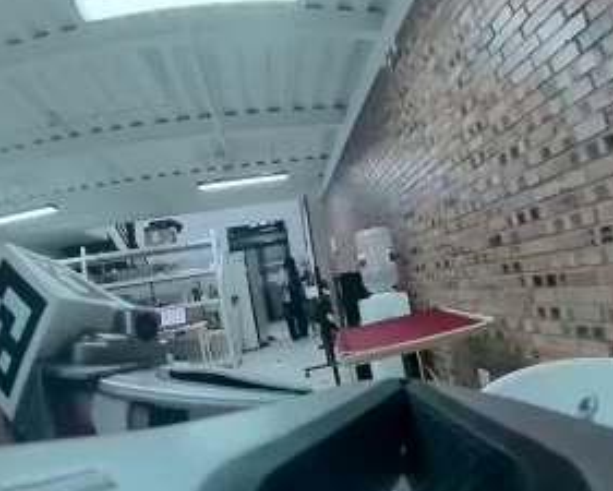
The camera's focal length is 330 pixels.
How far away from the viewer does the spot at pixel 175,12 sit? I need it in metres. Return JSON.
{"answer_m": 1.94}
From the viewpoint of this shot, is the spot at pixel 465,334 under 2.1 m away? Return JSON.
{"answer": true}
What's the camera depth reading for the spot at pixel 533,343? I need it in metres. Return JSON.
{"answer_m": 1.03}
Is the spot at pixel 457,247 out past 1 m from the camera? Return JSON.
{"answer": true}
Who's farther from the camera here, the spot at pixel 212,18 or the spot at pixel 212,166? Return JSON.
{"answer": "spot at pixel 212,166"}
